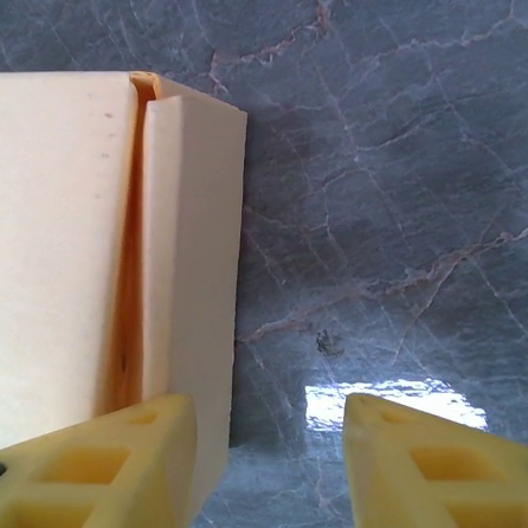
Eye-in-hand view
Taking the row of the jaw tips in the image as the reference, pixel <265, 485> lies below it.
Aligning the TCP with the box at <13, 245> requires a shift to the left.
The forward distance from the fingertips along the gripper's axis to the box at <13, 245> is 1.3cm.
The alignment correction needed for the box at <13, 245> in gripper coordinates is 5.0cm left and 3.2cm up.
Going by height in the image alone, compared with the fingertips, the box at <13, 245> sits higher.
